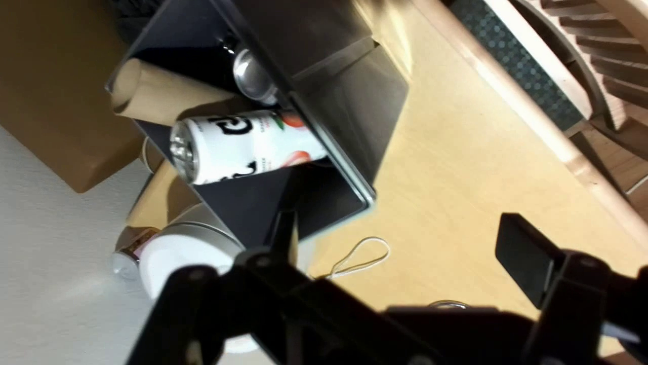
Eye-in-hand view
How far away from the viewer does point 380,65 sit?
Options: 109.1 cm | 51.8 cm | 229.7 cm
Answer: 51.8 cm
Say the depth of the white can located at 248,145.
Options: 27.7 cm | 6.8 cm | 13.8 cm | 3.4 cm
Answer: 27.7 cm
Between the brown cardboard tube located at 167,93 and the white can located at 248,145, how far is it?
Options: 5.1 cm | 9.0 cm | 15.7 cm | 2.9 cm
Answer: 9.0 cm
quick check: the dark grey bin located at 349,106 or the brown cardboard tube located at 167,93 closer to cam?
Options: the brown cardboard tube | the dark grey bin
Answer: the brown cardboard tube
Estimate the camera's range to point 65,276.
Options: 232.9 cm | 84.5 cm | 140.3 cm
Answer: 84.5 cm
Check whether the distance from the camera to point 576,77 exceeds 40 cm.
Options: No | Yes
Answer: Yes
